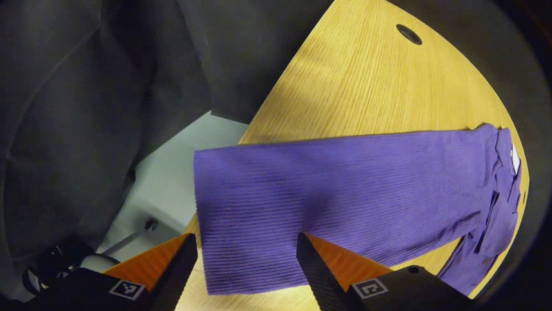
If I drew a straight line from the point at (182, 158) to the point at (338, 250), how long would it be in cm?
around 75.6 cm
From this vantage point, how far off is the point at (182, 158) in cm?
around 75.0 cm
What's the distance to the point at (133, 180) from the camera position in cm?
around 65.0 cm
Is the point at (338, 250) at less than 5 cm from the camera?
nope
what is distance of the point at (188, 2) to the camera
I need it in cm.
around 33.7 cm
